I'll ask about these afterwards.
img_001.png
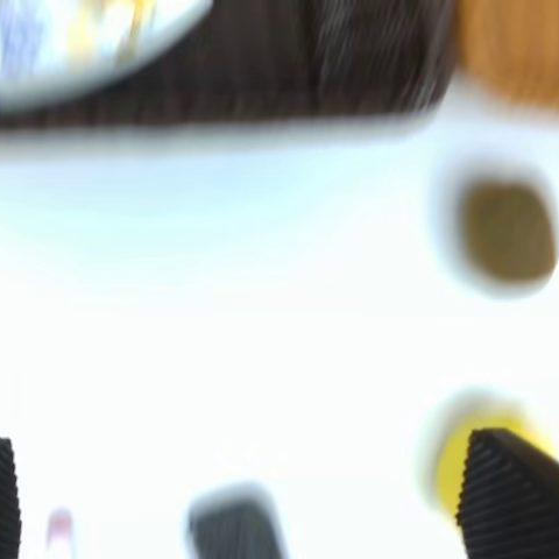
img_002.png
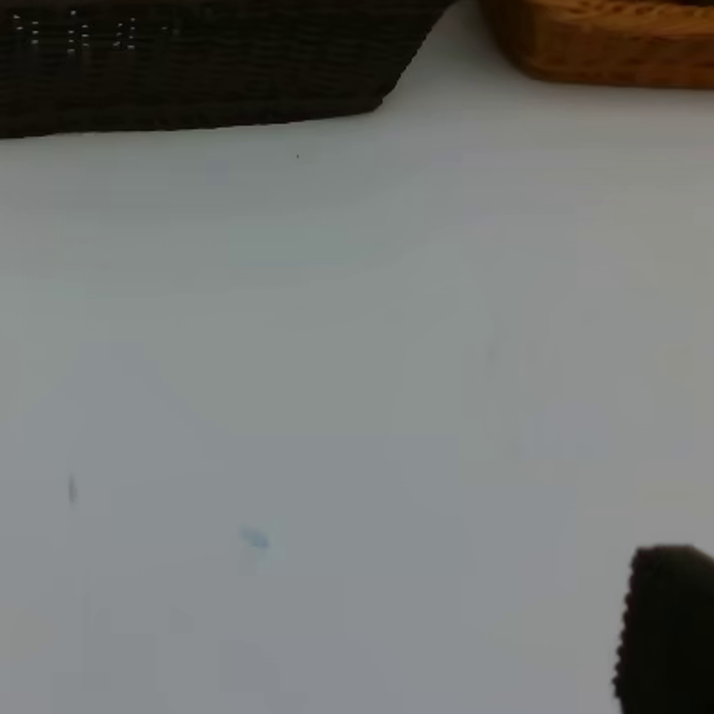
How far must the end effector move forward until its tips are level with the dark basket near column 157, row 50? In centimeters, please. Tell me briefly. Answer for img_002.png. 41.0 cm.
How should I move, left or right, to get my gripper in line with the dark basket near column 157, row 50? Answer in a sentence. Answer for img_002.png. That's left.
